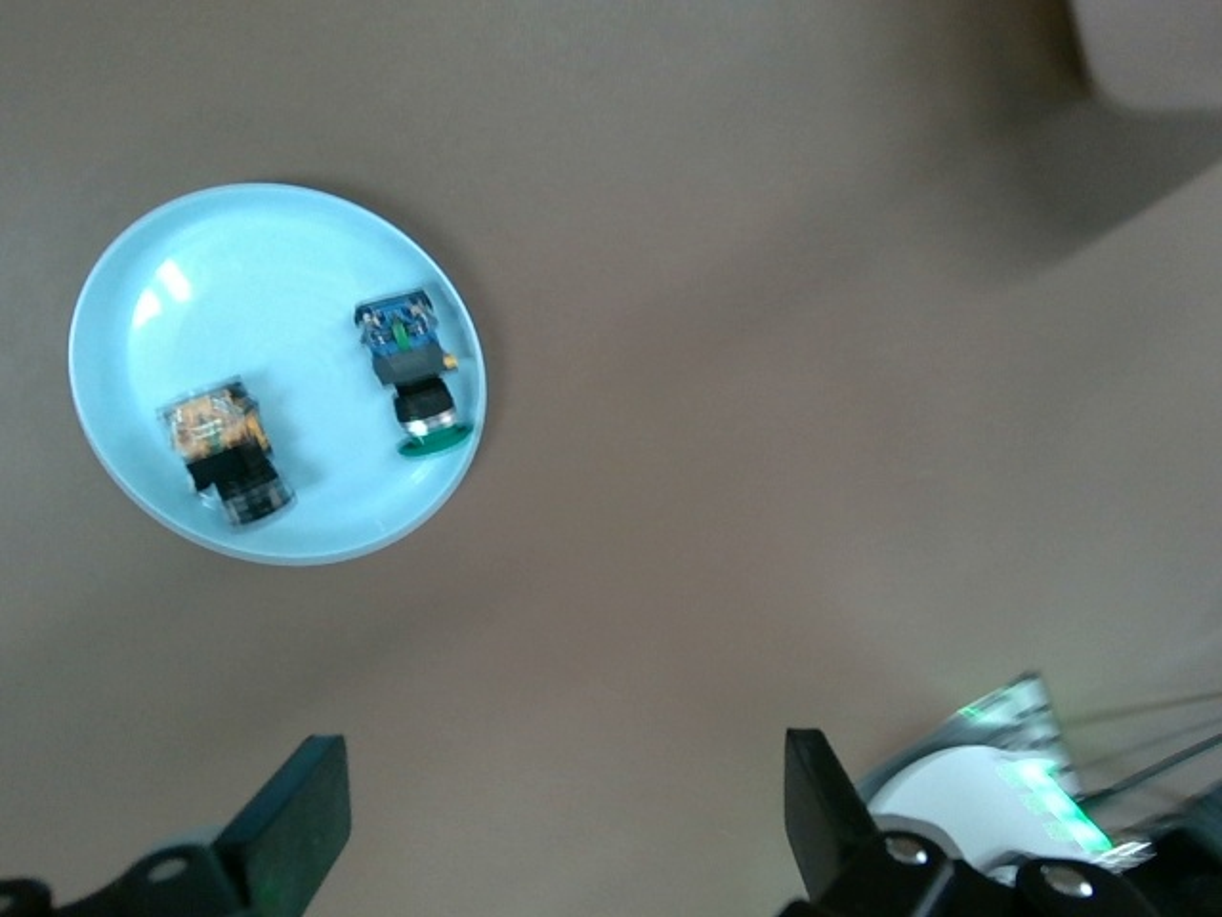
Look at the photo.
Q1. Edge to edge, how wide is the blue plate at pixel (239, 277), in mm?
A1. 186mm

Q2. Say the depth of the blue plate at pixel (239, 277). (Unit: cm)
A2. 34.8cm

